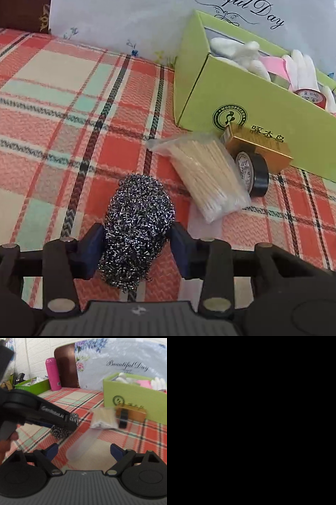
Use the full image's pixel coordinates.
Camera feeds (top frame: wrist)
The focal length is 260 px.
The real-world width of the steel wool scourer seen at (138, 225) is close to 3.6cm.
Measured along its longest side, the steel wool scourer seen at (138, 225) is about 7.0cm.
The steel wool scourer seen at (138, 225) lies at a distance from the black tape roll seen at (254, 173) of about 13.4cm.
